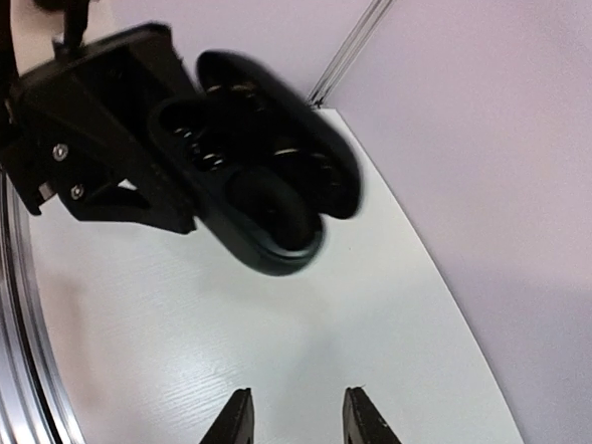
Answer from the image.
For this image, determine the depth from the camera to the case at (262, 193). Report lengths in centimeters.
9 centimeters.
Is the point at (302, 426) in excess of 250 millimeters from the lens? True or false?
True.
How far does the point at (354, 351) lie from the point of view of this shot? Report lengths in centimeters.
50 centimeters.
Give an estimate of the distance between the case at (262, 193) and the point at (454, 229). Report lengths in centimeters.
66 centimeters.
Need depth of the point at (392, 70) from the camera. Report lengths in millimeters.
682 millimeters.
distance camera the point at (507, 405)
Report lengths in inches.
23 inches.
